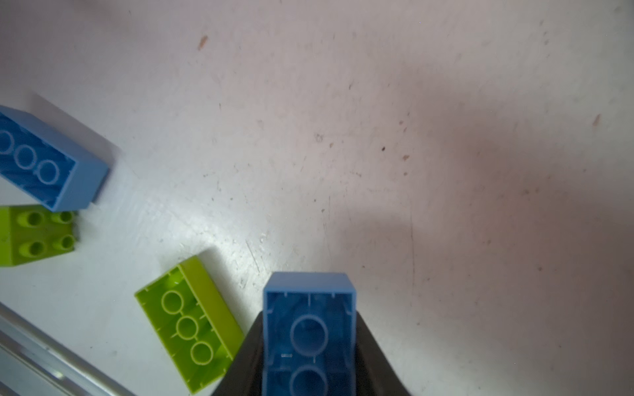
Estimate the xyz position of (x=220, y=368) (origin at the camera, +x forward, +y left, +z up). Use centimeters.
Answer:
(12.5, 4.8, -9.1)

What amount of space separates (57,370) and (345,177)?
9.20 inches

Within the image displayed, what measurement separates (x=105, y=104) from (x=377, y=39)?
7.14 inches

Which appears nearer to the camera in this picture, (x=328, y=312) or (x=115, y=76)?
(x=328, y=312)

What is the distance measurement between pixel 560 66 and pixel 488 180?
7.5 centimetres

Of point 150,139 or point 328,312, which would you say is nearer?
point 328,312

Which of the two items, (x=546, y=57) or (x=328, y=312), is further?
(x=546, y=57)

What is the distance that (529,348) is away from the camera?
13.7cm

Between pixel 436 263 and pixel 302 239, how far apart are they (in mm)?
85

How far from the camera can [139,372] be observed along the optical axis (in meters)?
0.151

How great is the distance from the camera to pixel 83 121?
0.149 m

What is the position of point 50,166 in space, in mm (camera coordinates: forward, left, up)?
(129, 149, 16)

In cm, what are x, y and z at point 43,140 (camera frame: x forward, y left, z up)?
(12.5, 14.8, 3.0)

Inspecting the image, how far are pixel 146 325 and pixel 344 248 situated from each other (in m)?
0.141

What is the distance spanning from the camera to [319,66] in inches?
5.51

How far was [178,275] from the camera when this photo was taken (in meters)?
0.130

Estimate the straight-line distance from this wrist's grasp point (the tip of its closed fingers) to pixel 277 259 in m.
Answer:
0.054

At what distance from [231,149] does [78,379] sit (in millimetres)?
183

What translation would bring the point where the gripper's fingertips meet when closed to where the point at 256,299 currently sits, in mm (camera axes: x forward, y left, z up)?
(51, 31, -13)

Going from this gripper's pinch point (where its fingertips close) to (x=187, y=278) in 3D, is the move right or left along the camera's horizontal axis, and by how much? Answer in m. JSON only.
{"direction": "left", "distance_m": 0.065}

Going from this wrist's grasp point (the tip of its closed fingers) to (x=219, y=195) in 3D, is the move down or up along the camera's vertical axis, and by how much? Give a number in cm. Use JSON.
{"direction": "up", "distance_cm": 5.1}

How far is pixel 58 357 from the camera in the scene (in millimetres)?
154

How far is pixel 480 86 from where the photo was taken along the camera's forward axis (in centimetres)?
13.5

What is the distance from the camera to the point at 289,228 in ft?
0.470

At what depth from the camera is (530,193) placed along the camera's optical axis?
135mm
